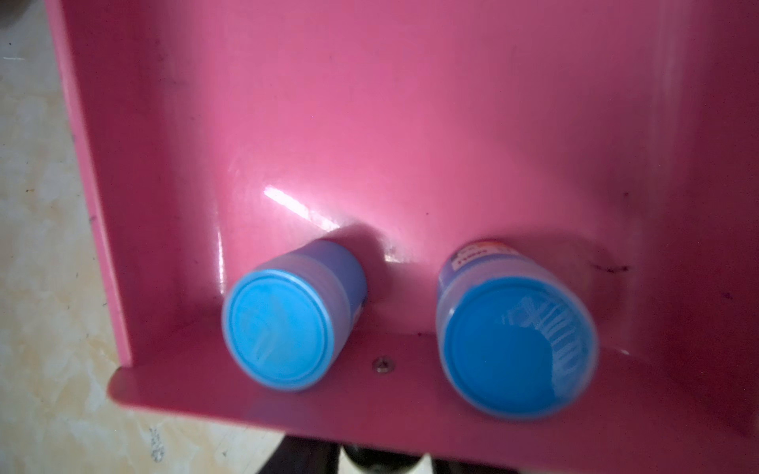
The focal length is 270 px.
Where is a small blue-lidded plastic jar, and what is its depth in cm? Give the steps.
Position in the image: (293, 307)
Endpoints: (245, 275), (343, 345)
Apparent span = sqrt((343 - 245)**2 + (345 - 275)**2) = 120 px
Real span ~ 3.1 cm
Distance = focal length * real span / apparent span = 270 * 3.1 / 120 = 7.0 cm
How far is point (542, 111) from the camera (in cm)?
8.2
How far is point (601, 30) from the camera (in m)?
0.08
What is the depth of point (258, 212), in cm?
9.8
